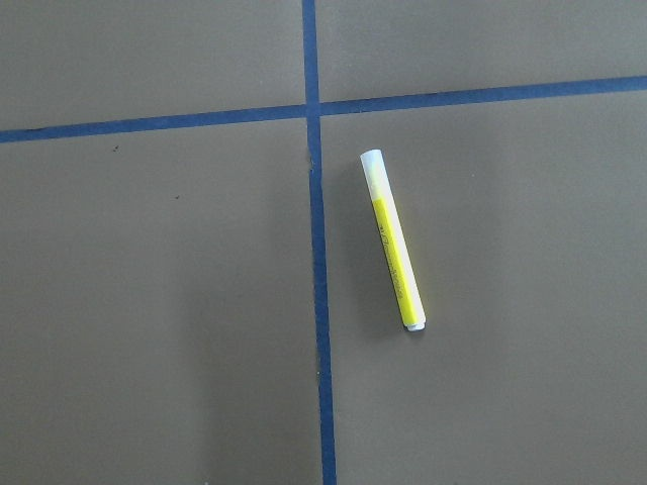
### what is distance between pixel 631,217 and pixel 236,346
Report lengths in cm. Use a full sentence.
As the crow flies, pixel 631,217 to pixel 236,346 is 30.1cm.

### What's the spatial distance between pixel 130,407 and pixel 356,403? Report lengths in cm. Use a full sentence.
Measured in 3D, the distance from pixel 130,407 to pixel 356,403 is 17.4cm.

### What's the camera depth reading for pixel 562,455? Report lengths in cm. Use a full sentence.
Measured from the camera, pixel 562,455 is 32.6cm away.

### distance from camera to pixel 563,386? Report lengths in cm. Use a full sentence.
The z-distance from the camera to pixel 563,386 is 32.9cm.

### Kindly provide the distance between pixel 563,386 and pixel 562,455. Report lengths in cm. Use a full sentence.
distance from pixel 563,386 to pixel 562,455 is roughly 4.8cm

